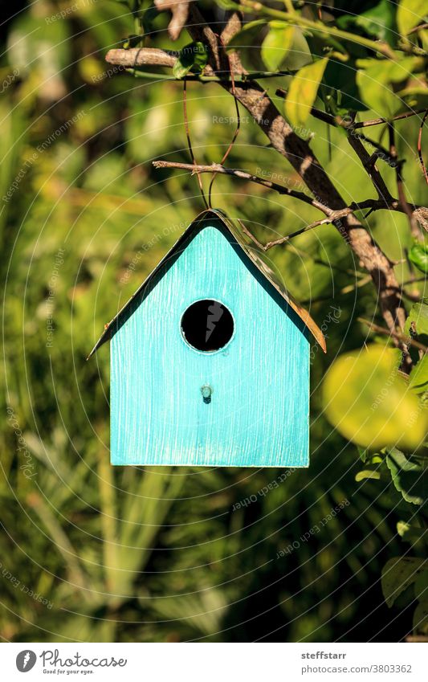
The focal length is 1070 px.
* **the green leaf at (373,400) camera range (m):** 0.730
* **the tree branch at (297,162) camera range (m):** 0.801
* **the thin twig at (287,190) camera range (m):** 0.765
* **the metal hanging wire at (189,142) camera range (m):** 0.770
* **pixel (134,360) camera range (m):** 0.812
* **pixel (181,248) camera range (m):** 0.792
